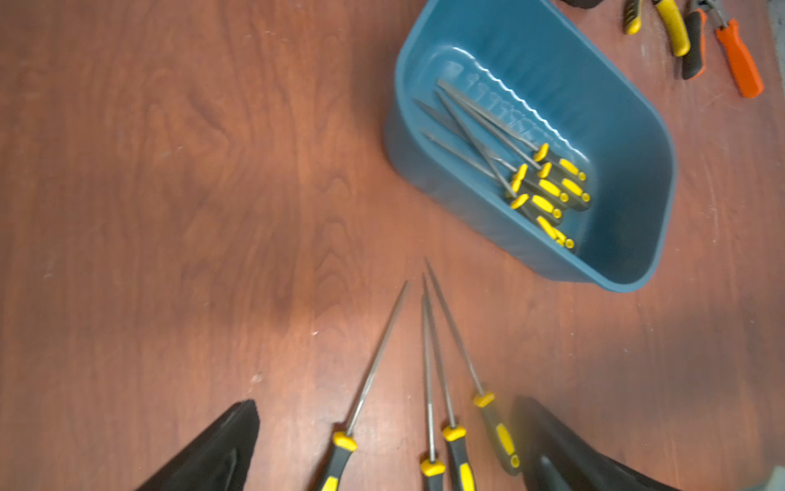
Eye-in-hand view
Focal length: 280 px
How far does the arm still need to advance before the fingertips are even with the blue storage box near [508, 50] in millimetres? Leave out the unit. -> 232
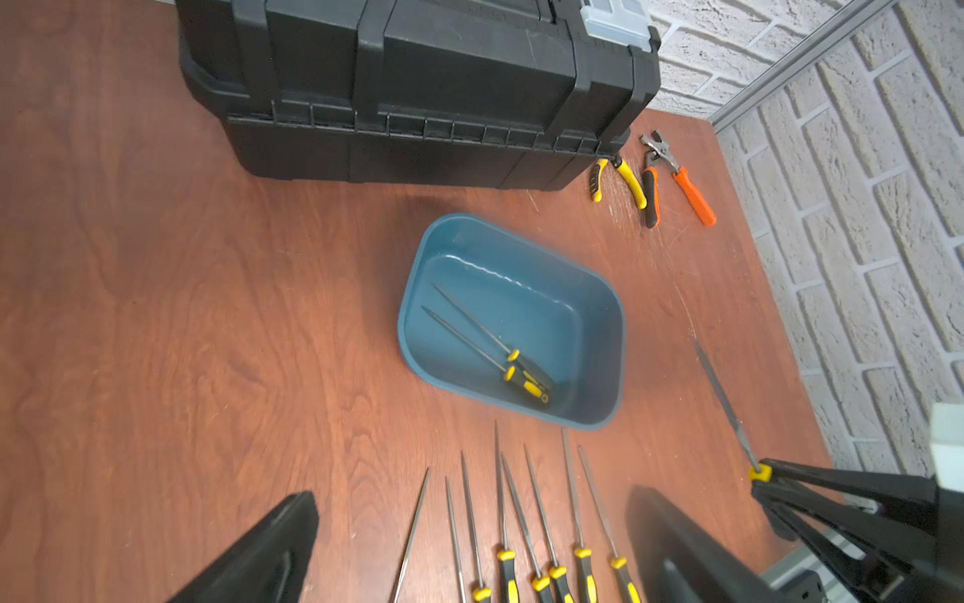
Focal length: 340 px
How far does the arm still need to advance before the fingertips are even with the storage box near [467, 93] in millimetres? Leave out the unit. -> 268
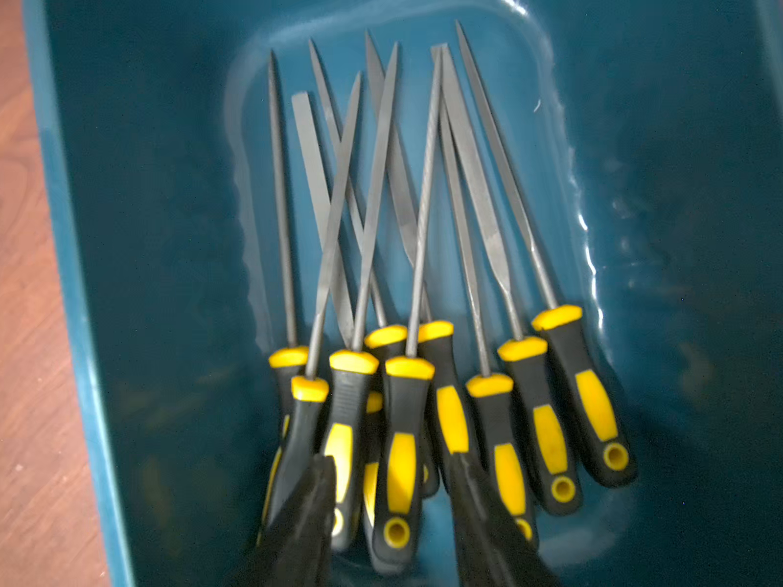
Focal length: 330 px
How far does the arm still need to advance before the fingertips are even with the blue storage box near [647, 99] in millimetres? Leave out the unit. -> 53
